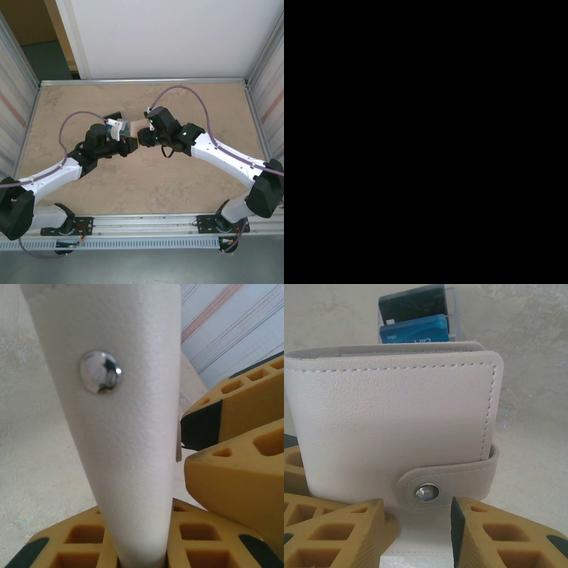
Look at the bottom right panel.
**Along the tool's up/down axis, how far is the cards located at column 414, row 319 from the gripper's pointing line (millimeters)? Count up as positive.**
59

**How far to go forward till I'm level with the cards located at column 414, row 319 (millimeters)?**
244

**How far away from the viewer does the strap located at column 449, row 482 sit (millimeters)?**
91

